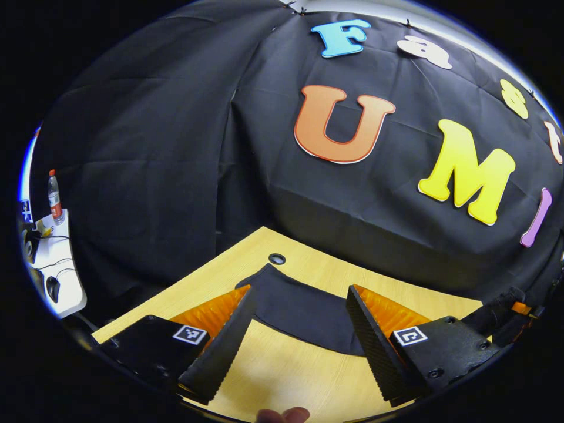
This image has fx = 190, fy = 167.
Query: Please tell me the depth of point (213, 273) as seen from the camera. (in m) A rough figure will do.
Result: Approximately 0.43 metres.
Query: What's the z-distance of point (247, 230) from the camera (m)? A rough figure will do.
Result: Depth: 0.81 metres.
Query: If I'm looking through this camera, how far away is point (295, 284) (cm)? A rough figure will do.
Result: Close to 42 centimetres.
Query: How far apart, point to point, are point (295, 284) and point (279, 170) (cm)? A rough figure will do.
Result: Best guess: 43 centimetres.
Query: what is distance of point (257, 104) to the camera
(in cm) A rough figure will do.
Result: About 60 centimetres.
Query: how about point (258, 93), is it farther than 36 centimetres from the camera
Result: yes
